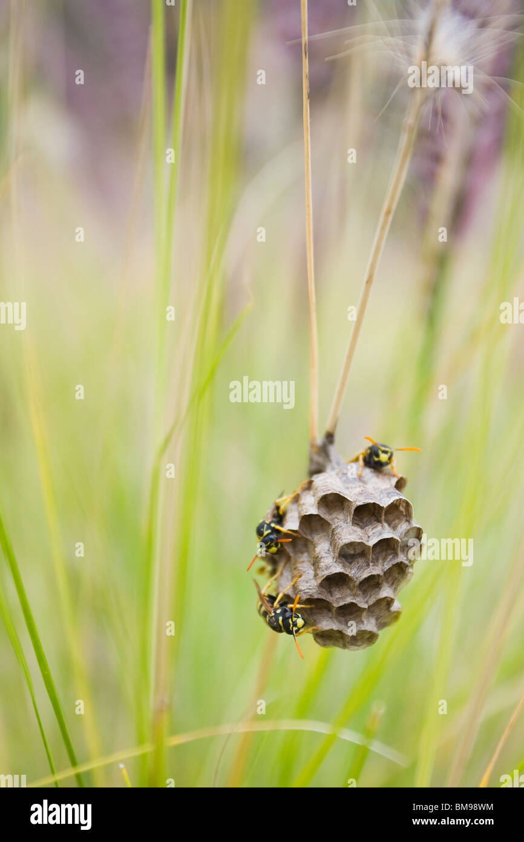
| measured distance the thin grass stalk near (233,729) to the wasp near (282,610) | 3.2 cm |
| true length of the wasp near (282,610) | 1.4 cm |
